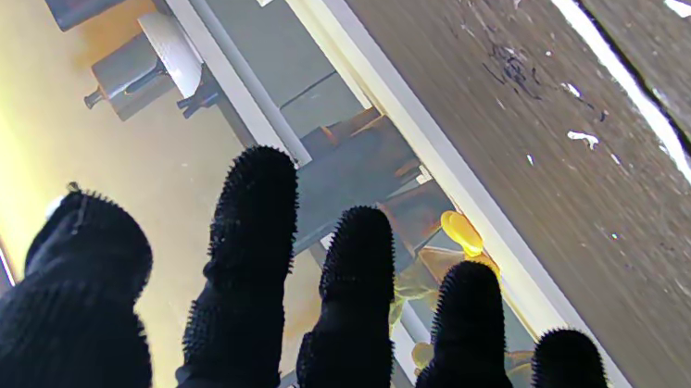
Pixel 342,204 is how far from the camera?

569 mm

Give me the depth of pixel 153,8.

663 mm

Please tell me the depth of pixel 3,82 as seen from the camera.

683 mm

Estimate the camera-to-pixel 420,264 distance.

541 mm

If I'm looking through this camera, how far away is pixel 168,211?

609 mm

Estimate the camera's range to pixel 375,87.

582 mm

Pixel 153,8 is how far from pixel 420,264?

482 mm

